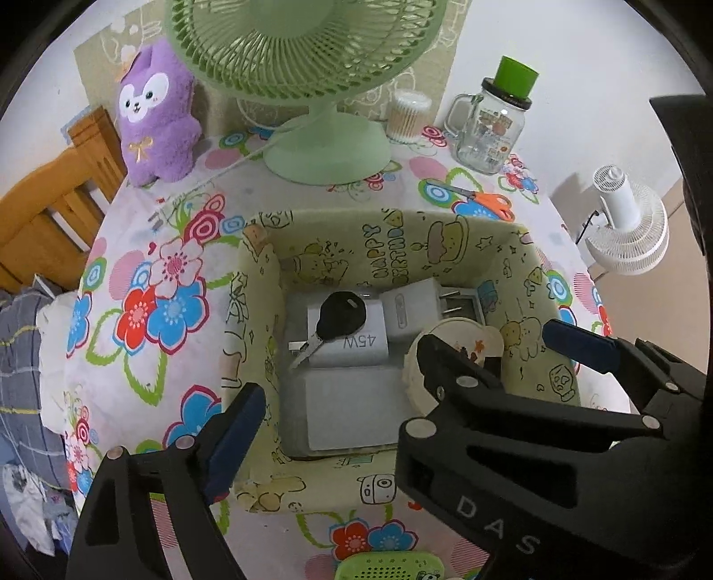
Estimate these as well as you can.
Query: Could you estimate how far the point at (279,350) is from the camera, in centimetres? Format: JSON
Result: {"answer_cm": 19.0}
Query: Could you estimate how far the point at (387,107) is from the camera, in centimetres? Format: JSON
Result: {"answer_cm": 35.8}
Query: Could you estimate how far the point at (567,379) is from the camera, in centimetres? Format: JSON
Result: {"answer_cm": 13.0}
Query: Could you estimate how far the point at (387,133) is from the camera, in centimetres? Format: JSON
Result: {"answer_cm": 35.7}
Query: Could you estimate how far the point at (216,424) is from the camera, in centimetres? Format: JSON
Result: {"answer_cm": 7.9}
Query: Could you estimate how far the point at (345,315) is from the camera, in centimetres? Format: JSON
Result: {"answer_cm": 19.2}
